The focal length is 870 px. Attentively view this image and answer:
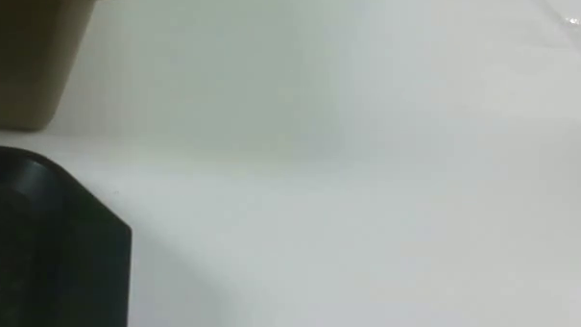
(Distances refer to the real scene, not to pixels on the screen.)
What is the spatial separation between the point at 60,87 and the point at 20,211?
0.072 meters

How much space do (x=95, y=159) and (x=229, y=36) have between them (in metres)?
0.164

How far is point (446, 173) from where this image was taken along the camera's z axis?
0.449 meters

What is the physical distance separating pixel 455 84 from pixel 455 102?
2.3 centimetres

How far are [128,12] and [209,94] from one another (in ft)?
0.337

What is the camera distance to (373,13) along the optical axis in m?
0.602

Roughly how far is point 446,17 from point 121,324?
1.335 feet

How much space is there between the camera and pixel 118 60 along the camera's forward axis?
47.6 centimetres

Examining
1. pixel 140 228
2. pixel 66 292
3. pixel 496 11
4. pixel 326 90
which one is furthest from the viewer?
pixel 496 11

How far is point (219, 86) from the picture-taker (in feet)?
1.560

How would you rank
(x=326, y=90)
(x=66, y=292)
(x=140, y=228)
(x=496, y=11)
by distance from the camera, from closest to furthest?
1. (x=66, y=292)
2. (x=140, y=228)
3. (x=326, y=90)
4. (x=496, y=11)

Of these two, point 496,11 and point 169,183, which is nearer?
point 169,183

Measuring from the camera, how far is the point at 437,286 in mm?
372

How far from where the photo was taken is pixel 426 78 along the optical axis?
1.753ft

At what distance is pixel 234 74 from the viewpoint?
1.608 feet

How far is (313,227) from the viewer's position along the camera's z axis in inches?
15.24

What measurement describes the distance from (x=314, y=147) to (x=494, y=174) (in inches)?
3.63

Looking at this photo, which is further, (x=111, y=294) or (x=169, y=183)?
(x=169, y=183)

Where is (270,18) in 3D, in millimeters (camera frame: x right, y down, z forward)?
(-13, -93, 563)

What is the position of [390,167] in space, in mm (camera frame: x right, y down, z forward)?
(49, 2, 441)

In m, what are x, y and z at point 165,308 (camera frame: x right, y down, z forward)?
(-0.047, 0.055, 0.324)

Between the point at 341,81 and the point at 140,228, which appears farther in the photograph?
the point at 341,81

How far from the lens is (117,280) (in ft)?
0.973
